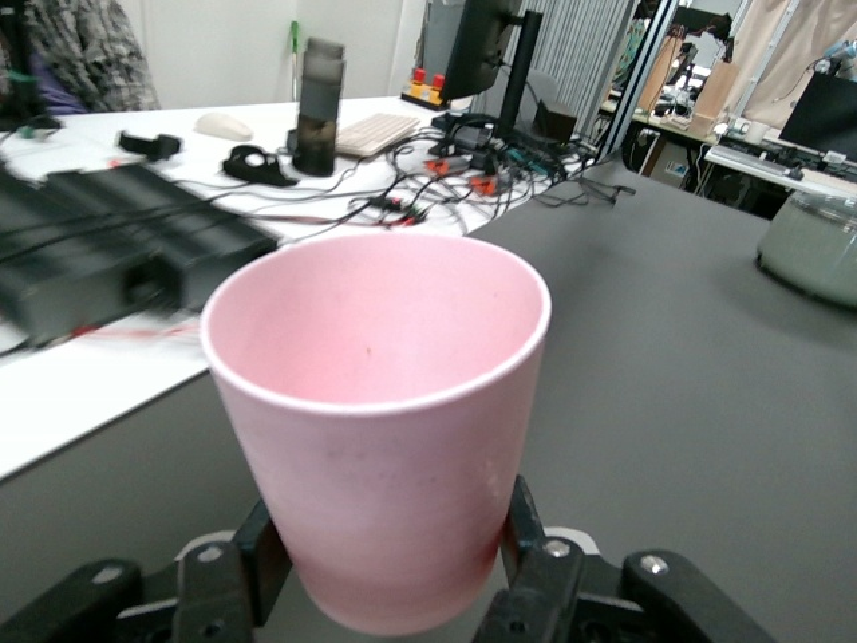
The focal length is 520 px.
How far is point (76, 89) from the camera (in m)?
1.23
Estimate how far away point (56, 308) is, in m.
0.42
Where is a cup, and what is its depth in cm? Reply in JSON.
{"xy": [372, 358], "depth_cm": 14.2}
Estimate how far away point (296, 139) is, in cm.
90.3
